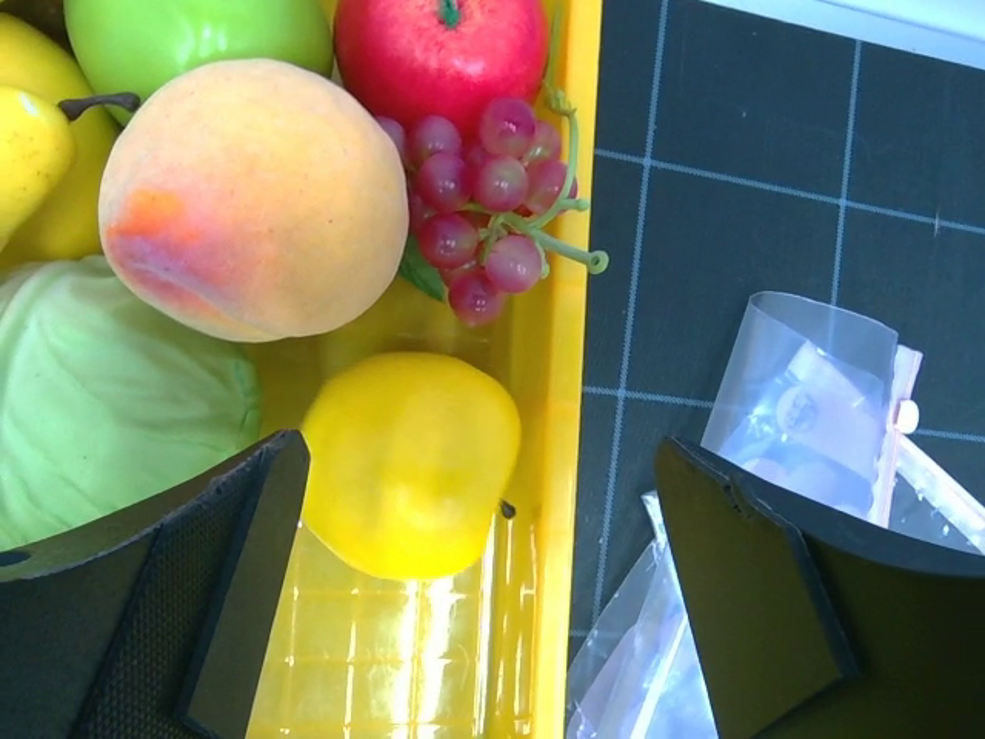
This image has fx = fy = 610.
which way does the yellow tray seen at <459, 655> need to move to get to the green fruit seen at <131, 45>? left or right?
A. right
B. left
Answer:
B
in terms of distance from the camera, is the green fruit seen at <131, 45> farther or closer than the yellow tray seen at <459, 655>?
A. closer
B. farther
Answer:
A
